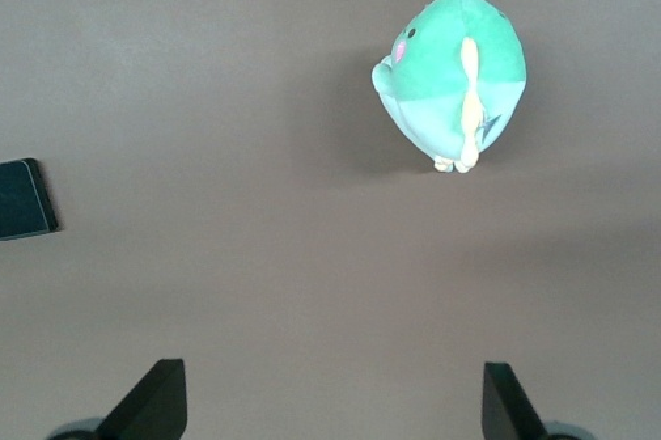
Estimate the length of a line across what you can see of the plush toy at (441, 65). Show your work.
True span ~ 10.7 cm
Edges: (403, 30), (506, 124)
Apparent span = sqrt((506 - 403)**2 + (124 - 30)**2) = 139 px
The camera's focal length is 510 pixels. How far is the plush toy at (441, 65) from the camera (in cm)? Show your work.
Depth = focal length * true span / apparent span = 510 * 10.7 / 139 = 39.3 cm
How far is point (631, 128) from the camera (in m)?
0.548
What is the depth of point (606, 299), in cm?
58.7
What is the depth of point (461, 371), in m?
0.607
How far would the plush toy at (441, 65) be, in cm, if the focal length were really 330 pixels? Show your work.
Depth = focal length * true span / apparent span = 330 * 10.7 / 139 = 25.4 cm
